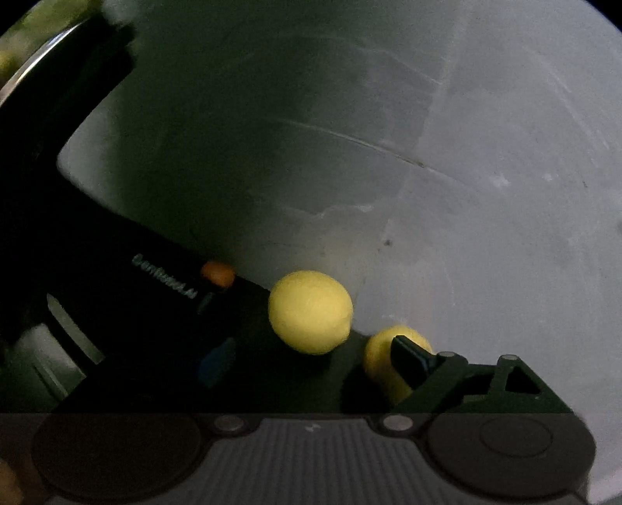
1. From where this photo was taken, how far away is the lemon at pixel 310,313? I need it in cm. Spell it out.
fifteen centimetres
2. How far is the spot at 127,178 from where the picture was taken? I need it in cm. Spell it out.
twenty-five centimetres
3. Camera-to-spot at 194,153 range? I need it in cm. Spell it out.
twenty centimetres
